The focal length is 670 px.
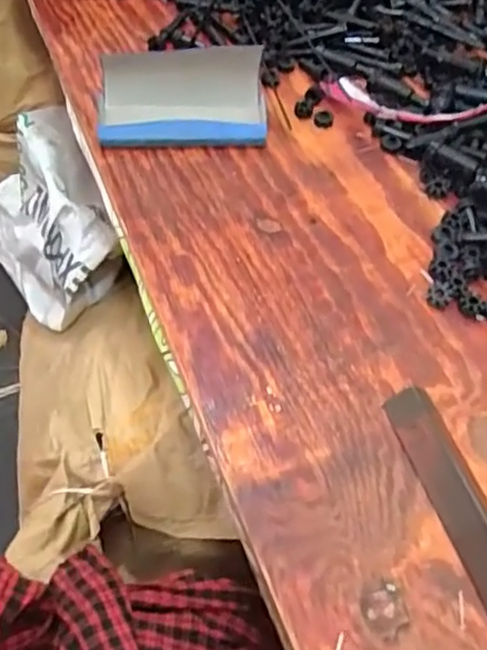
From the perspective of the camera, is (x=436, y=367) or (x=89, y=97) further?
(x=89, y=97)

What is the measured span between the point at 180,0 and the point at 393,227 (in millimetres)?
427

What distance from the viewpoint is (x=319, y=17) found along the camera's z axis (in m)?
0.740

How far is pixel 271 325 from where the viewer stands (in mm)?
520

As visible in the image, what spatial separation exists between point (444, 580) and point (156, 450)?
44.9 cm

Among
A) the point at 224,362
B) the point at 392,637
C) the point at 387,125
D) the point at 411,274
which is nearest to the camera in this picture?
the point at 392,637

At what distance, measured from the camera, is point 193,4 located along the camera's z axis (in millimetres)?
772

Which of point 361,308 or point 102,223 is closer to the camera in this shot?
point 361,308

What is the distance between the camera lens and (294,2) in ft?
2.422

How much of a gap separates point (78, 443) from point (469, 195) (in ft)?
2.018

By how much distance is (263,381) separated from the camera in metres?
0.492

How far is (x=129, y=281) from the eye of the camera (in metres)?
1.088

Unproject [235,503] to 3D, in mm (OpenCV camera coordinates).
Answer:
(-6, 113, 442)

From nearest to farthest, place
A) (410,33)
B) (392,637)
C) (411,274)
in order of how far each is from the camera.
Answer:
(392,637) → (411,274) → (410,33)

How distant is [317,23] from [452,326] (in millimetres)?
409

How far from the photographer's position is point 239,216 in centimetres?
58.5

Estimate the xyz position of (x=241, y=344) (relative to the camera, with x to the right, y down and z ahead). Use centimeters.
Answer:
(-0.2, 1.3, 50.9)

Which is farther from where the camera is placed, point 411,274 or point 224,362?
point 411,274

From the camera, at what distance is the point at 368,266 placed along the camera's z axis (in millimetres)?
553

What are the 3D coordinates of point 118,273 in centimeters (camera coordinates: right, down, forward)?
(-21.0, -8.9, 109.5)

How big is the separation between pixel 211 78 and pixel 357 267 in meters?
0.260

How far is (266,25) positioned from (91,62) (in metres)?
0.208

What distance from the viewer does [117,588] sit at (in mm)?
583
